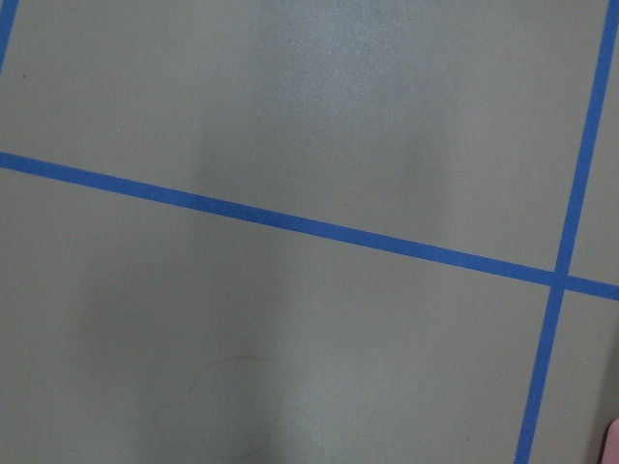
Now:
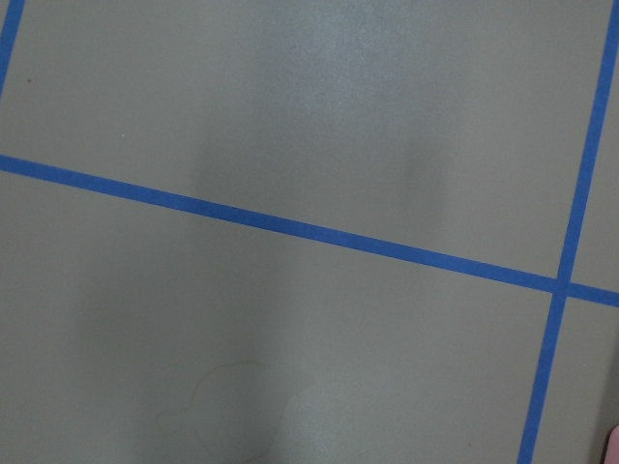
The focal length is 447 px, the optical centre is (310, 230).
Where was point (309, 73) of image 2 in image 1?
[304, 67]
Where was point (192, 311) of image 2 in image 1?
[189, 306]
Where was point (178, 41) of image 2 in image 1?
[173, 35]
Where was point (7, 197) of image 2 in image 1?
[2, 193]
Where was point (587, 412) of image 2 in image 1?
[586, 405]
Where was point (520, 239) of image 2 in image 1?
[518, 232]
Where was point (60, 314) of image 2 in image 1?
[57, 310]
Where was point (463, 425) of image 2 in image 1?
[461, 419]
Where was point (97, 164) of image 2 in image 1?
[92, 160]
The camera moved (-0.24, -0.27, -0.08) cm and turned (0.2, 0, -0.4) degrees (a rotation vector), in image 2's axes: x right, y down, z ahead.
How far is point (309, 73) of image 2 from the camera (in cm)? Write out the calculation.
Same point in image 1: (304, 67)
Lens distortion: small
With the camera's turn undone = (304, 67) rotated by (-0.2, 0, 0.4) degrees = (305, 69)
Shift in x = 305 − 309 = -4 px, too small to triangulate
Depth by eye ≈ 30.0 cm
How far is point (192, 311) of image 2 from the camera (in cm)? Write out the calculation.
Same point in image 1: (189, 306)
Lens distortion: small
With the camera's turn undone = (189, 306) rotated by (-0.2, 0, 0.4) degrees = (188, 307)
Shift in x = 188 − 192 = -4 px, too small to triangulate
Depth by eye ≈ 29.5 cm
